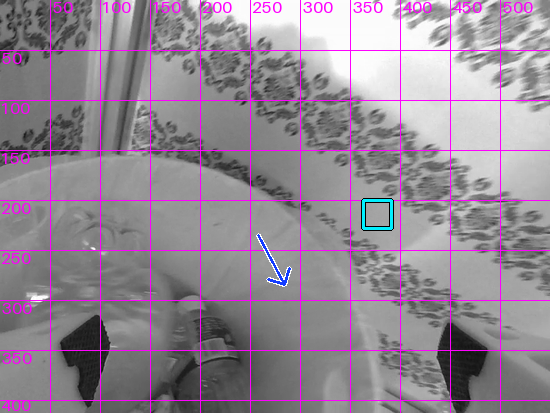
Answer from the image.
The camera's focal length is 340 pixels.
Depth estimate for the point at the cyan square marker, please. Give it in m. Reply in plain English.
Looking through the camera, the point at the cyan square marker is about 0.375 m away.

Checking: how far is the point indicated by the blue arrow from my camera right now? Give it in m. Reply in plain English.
The distance from the camera to the point indicated by the blue arrow is 0.297 m.

